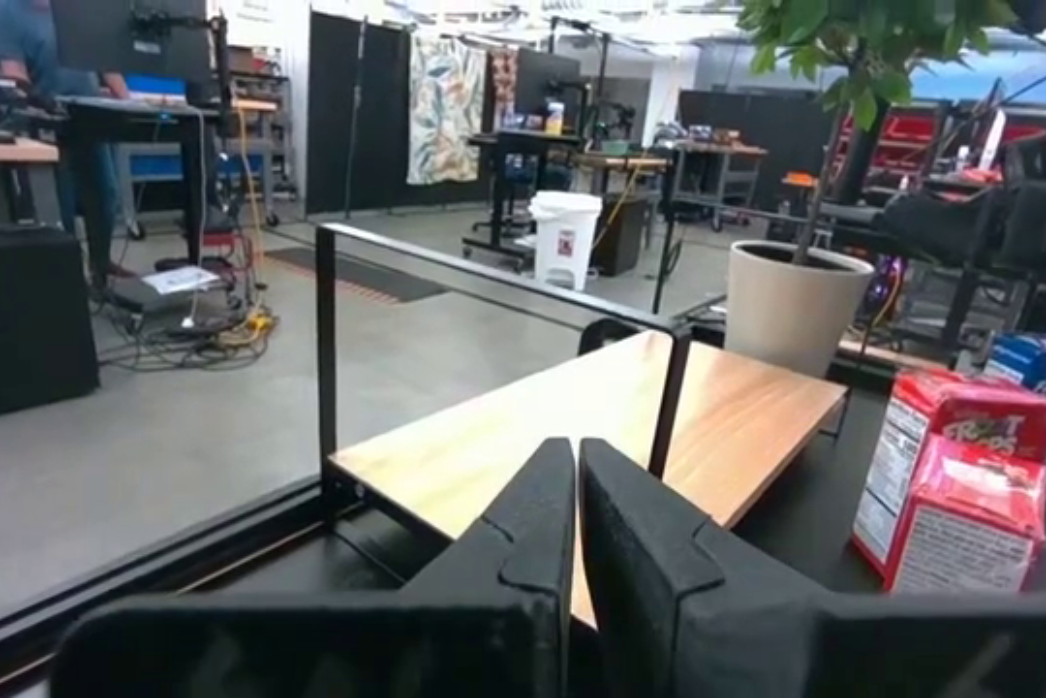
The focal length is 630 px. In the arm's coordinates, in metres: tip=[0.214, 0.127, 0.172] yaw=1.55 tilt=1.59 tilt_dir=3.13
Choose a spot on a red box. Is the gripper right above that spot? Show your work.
Red box: pixel (971, 534)
Spot straight below the gripper: below the image
Gap right in the image ≈ 0.229 m
Gap up in the image ≈ 0.172 m
Image right, in the arm's axes = (cos(yaw), sin(yaw)) = (cos(1.55), sin(1.55)) = (0.021, 1.000)
Image up, in the arm's axes = (-sin(yaw), cos(yaw)) = (-1.000, 0.021)
Move = gap right × image right + gap up × image up = 0.229 × (0.021, 1.000) + 0.172 × (-1.000, 0.021) = (-0.167, 0.233) m
Target = tip + move = (0.214, 0.127) + (-0.167, 0.233) = (0.047, 0.360) m
Distance to move = √((-0.167)² + 0.233²) = 0.287 m
Lined up (within 0.02 m)? 0.287 ≥ 0.02, so no
